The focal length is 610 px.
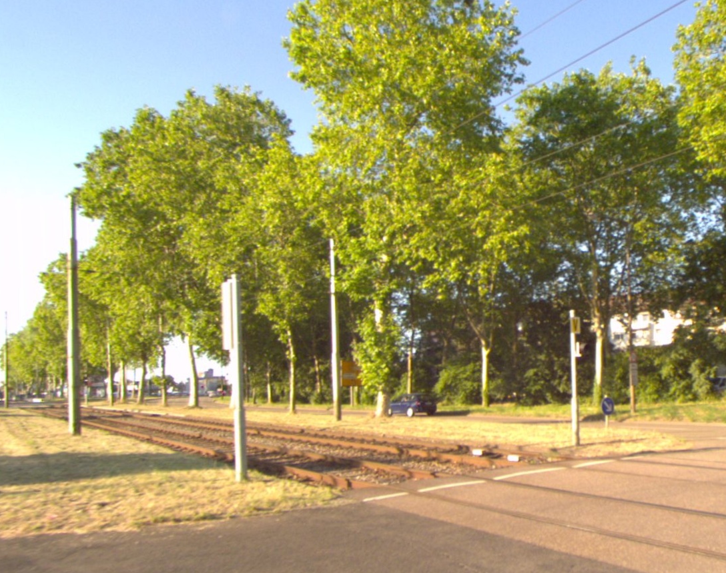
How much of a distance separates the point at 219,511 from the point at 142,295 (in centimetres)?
5069

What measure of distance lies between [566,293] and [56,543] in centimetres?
4320

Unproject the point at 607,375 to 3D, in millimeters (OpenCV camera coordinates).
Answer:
(17652, 6111, 40884)

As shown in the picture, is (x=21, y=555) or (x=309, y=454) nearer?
(x=21, y=555)

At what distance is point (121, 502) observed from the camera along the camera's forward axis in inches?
367

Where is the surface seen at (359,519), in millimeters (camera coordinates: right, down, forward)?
(-13, 2946, 7577)

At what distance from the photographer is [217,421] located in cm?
3367

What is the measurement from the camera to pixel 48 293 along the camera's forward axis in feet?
250

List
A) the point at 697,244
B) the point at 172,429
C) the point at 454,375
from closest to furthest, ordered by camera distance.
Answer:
the point at 172,429, the point at 697,244, the point at 454,375

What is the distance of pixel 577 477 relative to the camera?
30.9 ft

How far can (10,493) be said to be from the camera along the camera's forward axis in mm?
10747

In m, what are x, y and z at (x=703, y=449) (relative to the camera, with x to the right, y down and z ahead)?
(8.07, 3.77, 12.69)

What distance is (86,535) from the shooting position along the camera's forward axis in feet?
24.9

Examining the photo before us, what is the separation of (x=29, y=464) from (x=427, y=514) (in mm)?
11338

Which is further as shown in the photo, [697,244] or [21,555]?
[697,244]

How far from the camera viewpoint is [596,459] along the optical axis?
39.6 ft

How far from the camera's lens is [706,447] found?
13.2m

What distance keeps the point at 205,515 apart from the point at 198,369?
46700mm

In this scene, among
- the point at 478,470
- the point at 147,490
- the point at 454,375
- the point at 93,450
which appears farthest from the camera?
the point at 454,375

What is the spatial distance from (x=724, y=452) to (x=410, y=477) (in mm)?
7470

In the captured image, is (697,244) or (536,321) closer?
(697,244)

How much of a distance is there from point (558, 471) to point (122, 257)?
3717 cm

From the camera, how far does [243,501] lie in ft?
29.8
